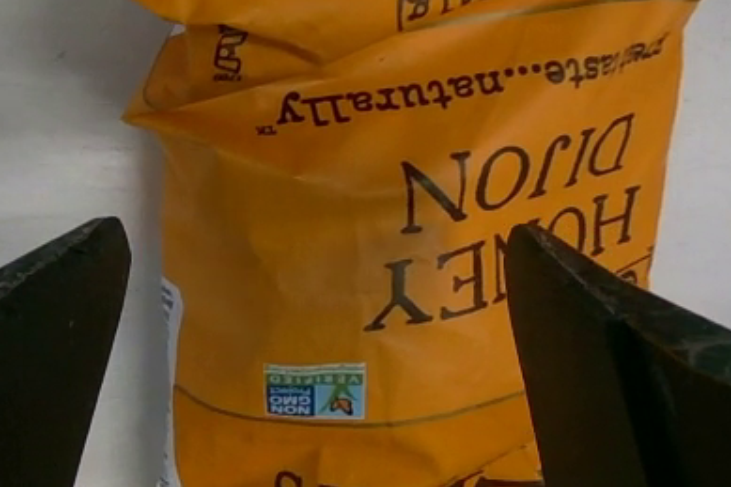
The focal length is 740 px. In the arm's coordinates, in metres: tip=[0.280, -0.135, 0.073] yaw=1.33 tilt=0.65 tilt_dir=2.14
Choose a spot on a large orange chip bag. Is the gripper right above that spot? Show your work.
Large orange chip bag: pixel (410, 68)
Spot straight below the gripper: (297, 222)
Gap right in the image ≈ 0.031 m
Gap up in the image ≈ 0.026 m
Image right, in the arm's axes = (cos(yaw), sin(yaw)) = (cos(1.33), sin(1.33)) = (0.238, 0.971)
Image up, in the arm's axes = (-sin(yaw), cos(yaw)) = (-0.971, 0.238)
Move = gap right × image right + gap up × image up = 0.031 × (0.238, 0.971) + 0.026 × (-0.971, 0.238) = (-0.018, 0.036) m
Goal = tip + move = (0.280, -0.135) + (-0.018, 0.036) = (0.262, -0.099) m
Distance to move = √((-0.018)² + 0.036²) = 0.040 m
Lined up (within 0.02 m)? 0.040 ≥ 0.02, so no
